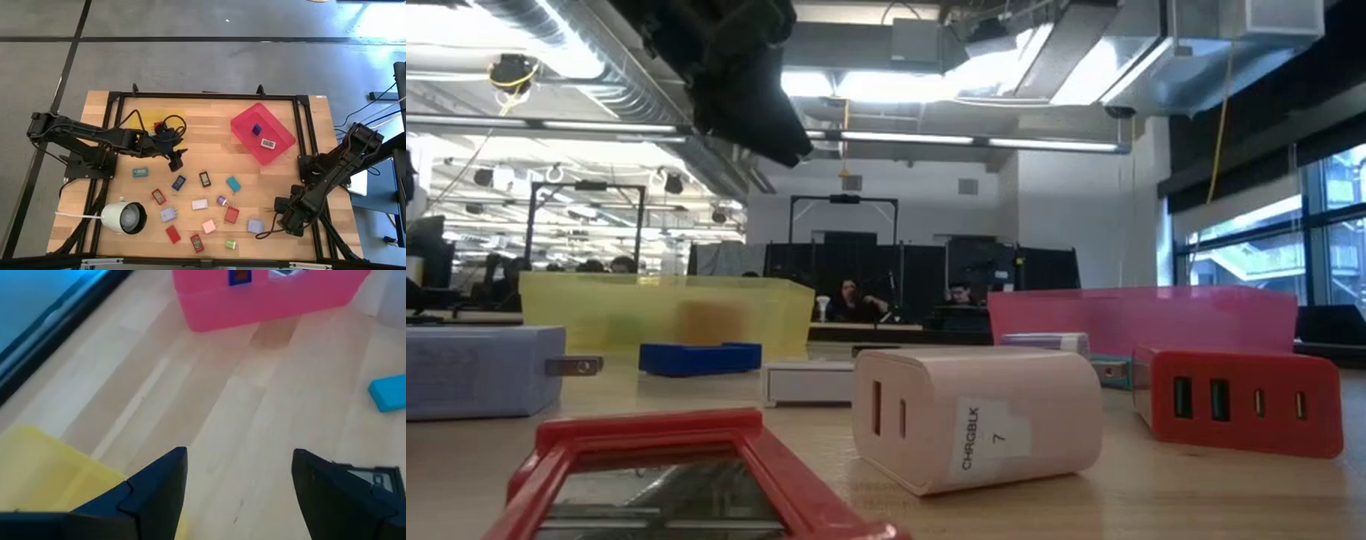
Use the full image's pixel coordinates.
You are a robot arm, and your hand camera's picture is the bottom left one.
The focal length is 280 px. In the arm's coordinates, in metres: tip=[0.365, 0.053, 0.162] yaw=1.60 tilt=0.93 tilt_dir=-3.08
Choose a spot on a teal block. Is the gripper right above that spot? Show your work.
Teal block: at (404, 389)
Going straight down, the gripper lands at: (232, 533)
Gap right in the image ≈ 0.190 m
Gap up in the image ≈ 0.138 m
Image right, in the arm's axes = (cos(yaw), sin(yaw)) = (cos(1.60), sin(1.60)) = (-0.029, 1.000)
Image up, in the arm's axes = (-sin(yaw), cos(yaw)) = (-1.000, -0.029)
Move = gap right * image right + gap up * image up = 0.190 * (-0.029, 1.000) + 0.138 * (-1.000, -0.029) = (-0.144, 0.186) m
Target = tip + move = (0.365, 0.053) + (-0.144, 0.186) = (0.221, 0.239) m
Length of the move = sqrt((-0.144)^2 + 0.186^2) = 0.235 m
Lined up (within 0.02 m)? 0.235 >= 0.02, so no
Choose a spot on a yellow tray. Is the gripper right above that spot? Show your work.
Yellow tray: at (23, 468)
Going straight down, the gripper lands at: (232, 533)
Gap right in the image ≈ -0.205 m
Gap up in the image ≈ 0.057 m
Image right, in the arm's axes = (cos(yaw), sin(yaw)) = (cos(1.60), sin(1.60)) = (-0.029, 1.000)
Image up, in the arm's axes = (-sin(yaw), cos(yaw)) = (-1.000, -0.029)
Move = gap right * image right + gap up * image up = -0.205 * (-0.029, 1.000) + 0.057 * (-1.000, -0.029) = (-0.051, -0.207) m
Target = tip + move = (0.365, 0.053) + (-0.051, -0.207) = (0.314, -0.154) m
Length of the move = sqrt((-0.051)^2 + (-0.207)^2) = 0.213 m
Lined up (within 0.02 m)? 0.213 >= 0.02, so no
